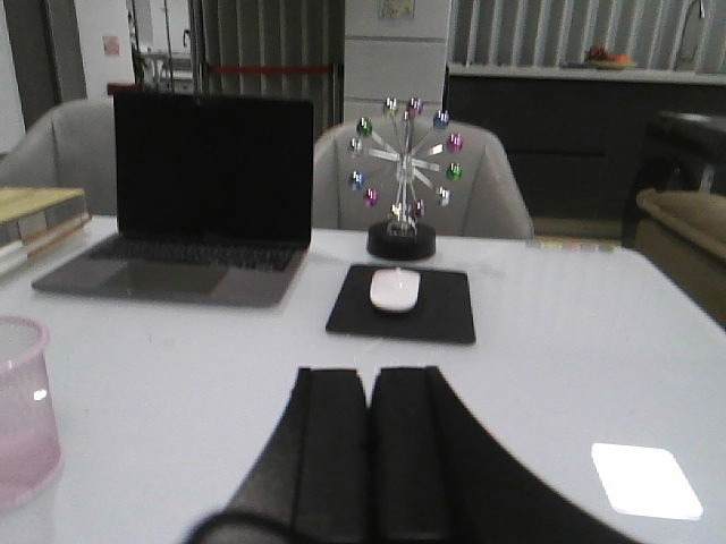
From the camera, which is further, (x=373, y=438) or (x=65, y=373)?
(x=65, y=373)

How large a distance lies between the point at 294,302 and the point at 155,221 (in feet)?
1.015

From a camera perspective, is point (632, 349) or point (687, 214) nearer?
point (632, 349)

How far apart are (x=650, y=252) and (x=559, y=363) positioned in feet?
3.740

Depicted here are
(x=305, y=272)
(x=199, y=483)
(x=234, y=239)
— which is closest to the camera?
(x=199, y=483)

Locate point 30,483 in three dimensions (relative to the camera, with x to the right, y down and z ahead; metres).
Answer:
(-0.220, 0.150, 0.376)

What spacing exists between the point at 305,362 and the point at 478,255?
0.386 m

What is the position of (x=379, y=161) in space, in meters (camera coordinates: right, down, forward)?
(0.038, -0.182, 1.044)

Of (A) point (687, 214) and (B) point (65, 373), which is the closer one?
(B) point (65, 373)

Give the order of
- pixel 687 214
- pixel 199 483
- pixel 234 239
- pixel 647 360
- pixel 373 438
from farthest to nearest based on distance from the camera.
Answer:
pixel 687 214, pixel 234 239, pixel 647 360, pixel 199 483, pixel 373 438

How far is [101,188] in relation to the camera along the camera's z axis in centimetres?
121.6

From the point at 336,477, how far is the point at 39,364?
35.5 cm

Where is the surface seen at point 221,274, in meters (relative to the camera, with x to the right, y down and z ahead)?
(-0.176, 0.020, 0.715)

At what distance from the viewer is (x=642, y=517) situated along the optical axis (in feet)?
1.235

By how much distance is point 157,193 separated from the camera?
2.751 ft

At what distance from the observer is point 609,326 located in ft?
2.067

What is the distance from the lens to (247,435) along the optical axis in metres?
0.442

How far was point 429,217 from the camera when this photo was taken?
101.4 cm

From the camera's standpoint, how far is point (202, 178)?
827mm

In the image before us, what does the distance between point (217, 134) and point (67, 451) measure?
0.508 meters

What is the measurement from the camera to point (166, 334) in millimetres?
588

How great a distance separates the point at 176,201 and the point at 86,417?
44.0 cm

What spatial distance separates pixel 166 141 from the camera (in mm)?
820
